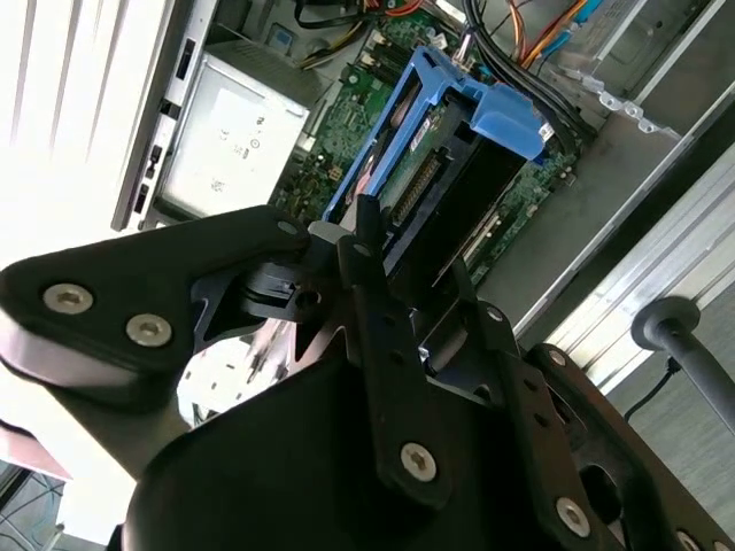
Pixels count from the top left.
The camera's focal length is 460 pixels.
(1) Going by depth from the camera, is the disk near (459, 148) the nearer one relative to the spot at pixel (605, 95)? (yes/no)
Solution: Yes
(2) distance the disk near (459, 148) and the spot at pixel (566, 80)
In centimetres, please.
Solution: 34.4 cm
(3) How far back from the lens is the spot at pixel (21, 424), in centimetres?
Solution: 6.9 cm
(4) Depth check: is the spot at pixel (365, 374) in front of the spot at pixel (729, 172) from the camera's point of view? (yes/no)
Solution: Yes
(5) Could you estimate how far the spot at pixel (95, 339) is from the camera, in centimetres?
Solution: 6.4 cm
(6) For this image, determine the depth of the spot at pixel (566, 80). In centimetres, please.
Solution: 39.6 cm
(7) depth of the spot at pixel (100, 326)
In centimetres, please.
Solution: 6.6 cm
